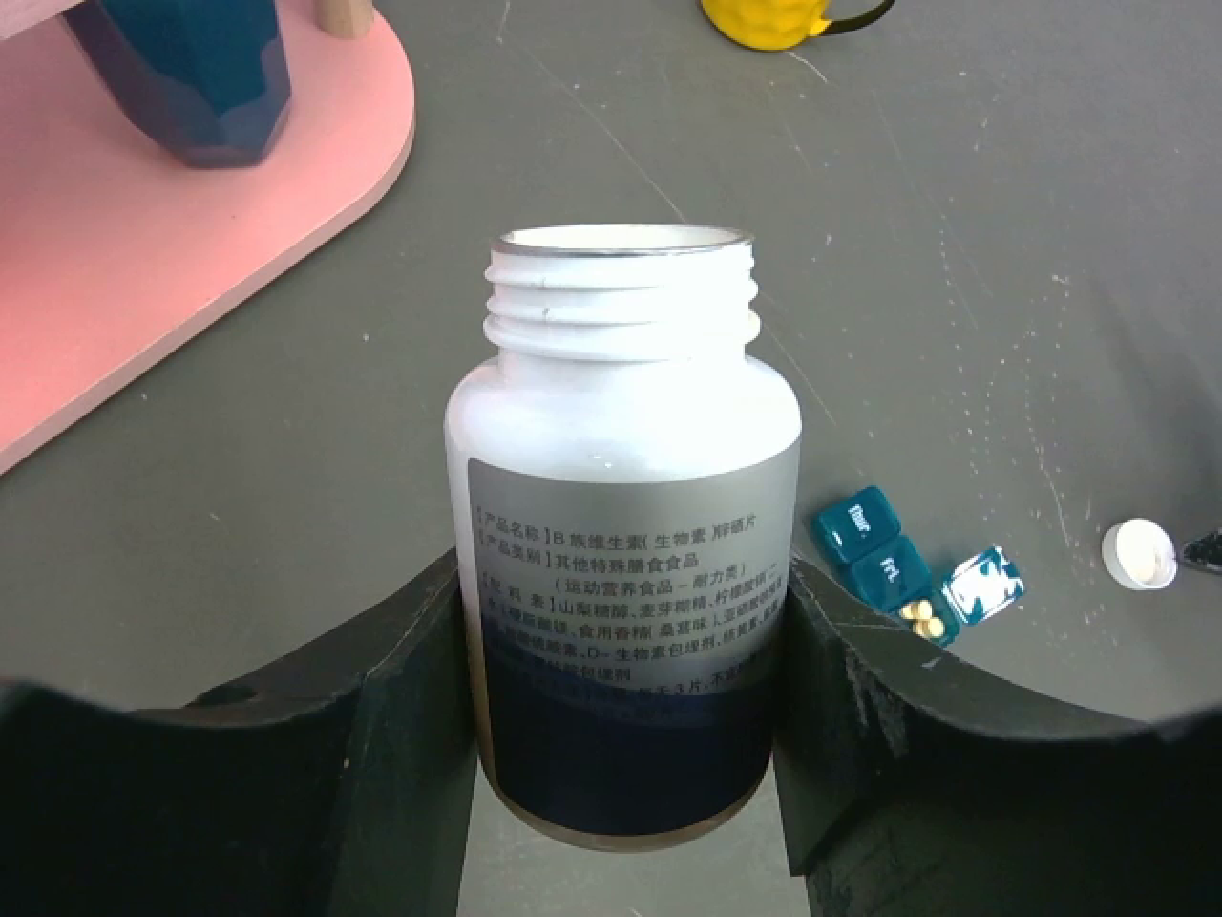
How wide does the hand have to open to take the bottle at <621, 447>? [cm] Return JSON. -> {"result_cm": 4.8}
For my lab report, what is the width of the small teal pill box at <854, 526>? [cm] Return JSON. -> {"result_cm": 2.9}
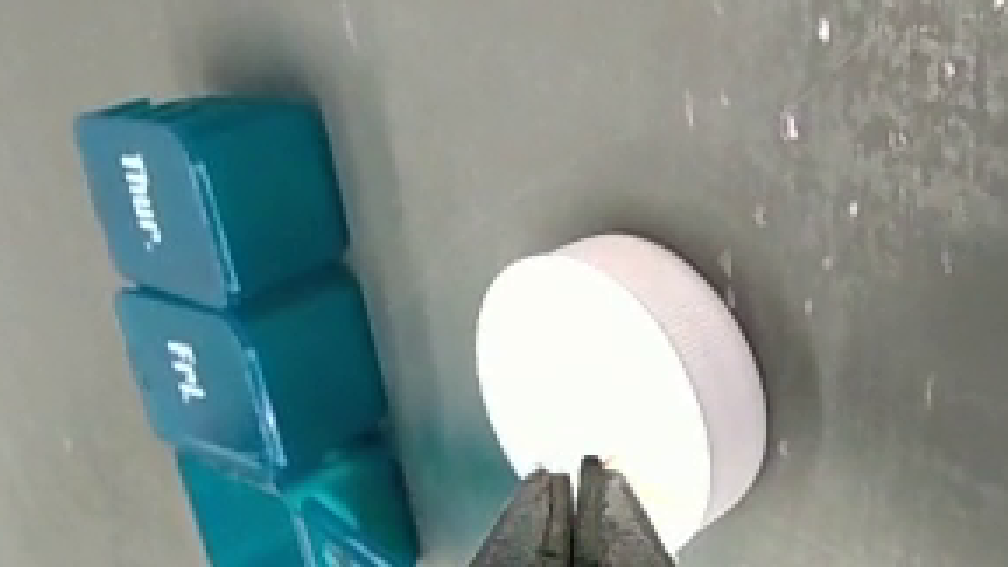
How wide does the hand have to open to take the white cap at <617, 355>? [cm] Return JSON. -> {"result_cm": 4.0}
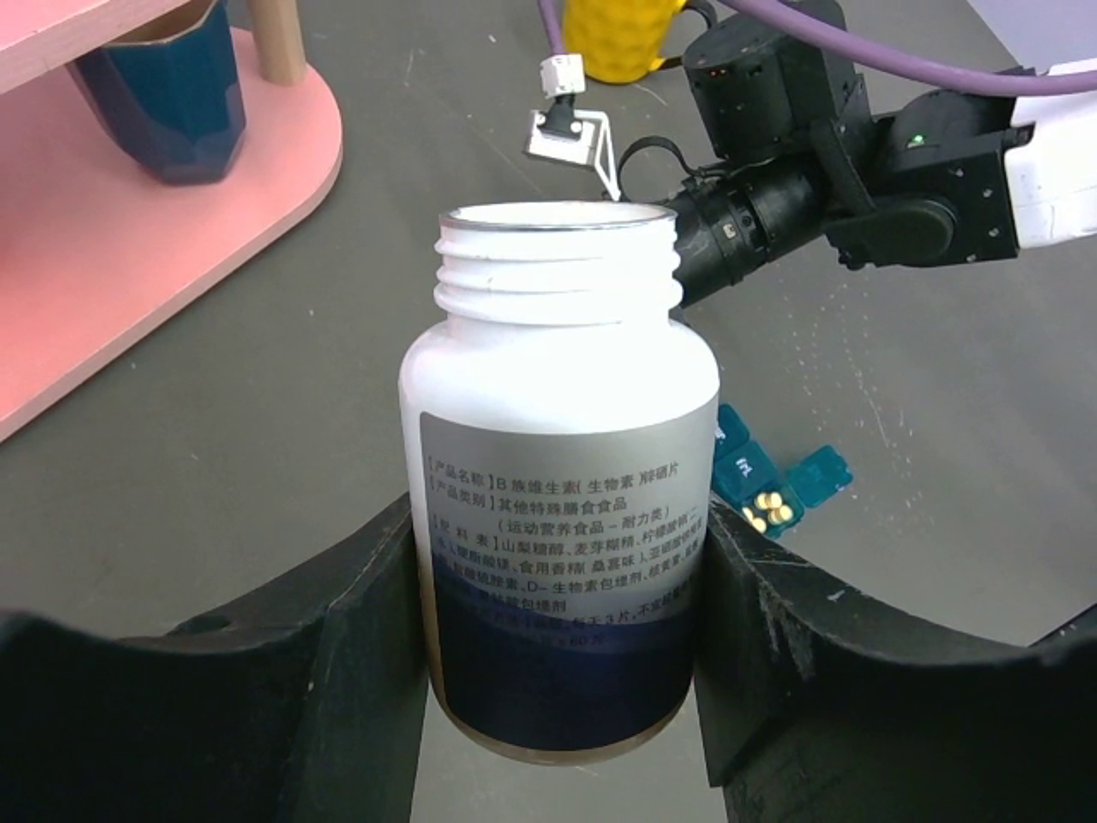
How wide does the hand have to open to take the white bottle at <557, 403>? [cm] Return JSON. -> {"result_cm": 4.6}
